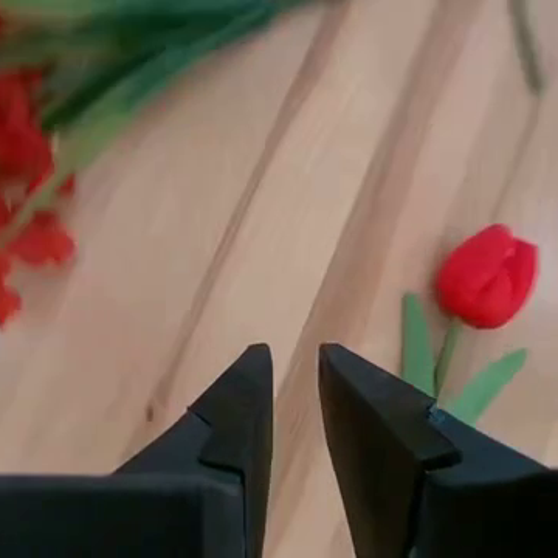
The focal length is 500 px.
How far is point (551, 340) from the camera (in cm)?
24.8
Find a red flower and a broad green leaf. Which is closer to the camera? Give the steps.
Red flower: at (485, 276), depth: about 21.0 cm
Broad green leaf: at (490, 380), depth: about 23.6 cm
Compare the depths: 21.0 < 23.6
Closer to the camera: red flower
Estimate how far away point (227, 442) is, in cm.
6.4
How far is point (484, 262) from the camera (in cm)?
21.2
